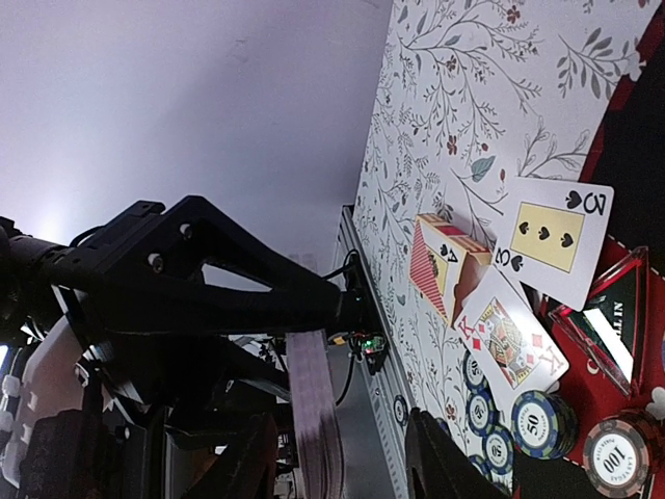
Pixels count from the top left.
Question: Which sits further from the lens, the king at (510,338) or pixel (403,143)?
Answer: Pixel (403,143) is more distant.

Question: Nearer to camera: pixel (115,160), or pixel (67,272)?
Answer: It looks like pixel (67,272) is nearer.

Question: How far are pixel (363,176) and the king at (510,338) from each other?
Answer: Roughly 15 in.

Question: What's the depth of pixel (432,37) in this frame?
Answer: Somewhere near 12 in.

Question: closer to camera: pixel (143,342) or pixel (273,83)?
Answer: Pixel (143,342).

